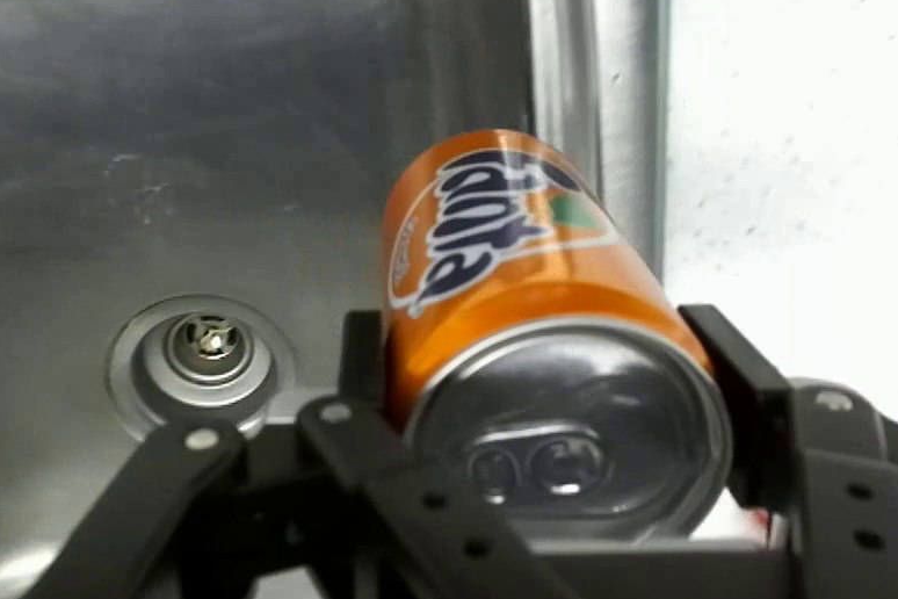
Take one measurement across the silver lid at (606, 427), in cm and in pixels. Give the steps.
True span ≈ 5.1 cm
Endpoints: (410, 430), (727, 426)
Apparent span = √((727 − 410)² + (430 − 426)²) = 317 px
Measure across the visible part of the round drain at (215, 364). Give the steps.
True span ≈ 10.9 cm
Endpoints: (109, 368), (292, 362)
Apparent span = √((292 − 109)² + (368 − 362)²) = 183 px
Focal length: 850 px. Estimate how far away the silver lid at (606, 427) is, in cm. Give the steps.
Distance from the camera = focal length × true span / apparent span = 850 × 5.1 / 317 = 13.7 cm
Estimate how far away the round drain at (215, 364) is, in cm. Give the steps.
Distance from the camera = focal length × true span / apparent span = 850 × 10.9 / 183 = 50.6 cm
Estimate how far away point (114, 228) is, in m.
0.462
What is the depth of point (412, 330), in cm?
14.6
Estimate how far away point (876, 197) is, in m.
0.356
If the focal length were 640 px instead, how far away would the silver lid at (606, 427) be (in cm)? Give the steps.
Distance from the camera = focal length × true span / apparent span = 640 × 5.1 / 317 = 10.3 cm
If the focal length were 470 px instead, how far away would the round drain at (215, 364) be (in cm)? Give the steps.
Distance from the camera = focal length × true span / apparent span = 470 × 10.9 / 183 = 28.0 cm
